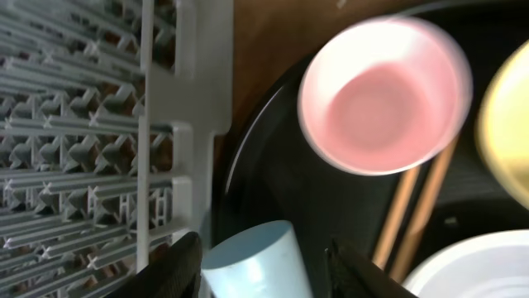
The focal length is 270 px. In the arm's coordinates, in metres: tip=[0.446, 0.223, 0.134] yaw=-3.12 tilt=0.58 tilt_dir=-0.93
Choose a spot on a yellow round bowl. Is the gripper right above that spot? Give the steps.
Yellow round bowl: at (504, 117)
Where the gripper would land: (322, 196)
Gap right in the image ≈ 0.120 m
Gap up in the image ≈ 0.059 m
Image right, in the arm's axes = (cos(yaw), sin(yaw)) = (cos(-3.12), sin(-3.12)) = (-1.000, -0.022)
Image up, in the arm's axes = (-sin(yaw), cos(yaw)) = (0.022, -1.000)
Move = gap right × image right + gap up × image up = 0.120 × (-1.000, -0.022) + 0.059 × (0.022, -1.000) = (-0.119, -0.062) m
New position = tip + move = (0.446, 0.223) + (-0.119, -0.062) = (0.327, 0.161) m
Distance to move = √((-0.119)² + (-0.062)²) = 0.134 m
Lined up (within 0.02 m)? 0.134 ≥ 0.02, so no
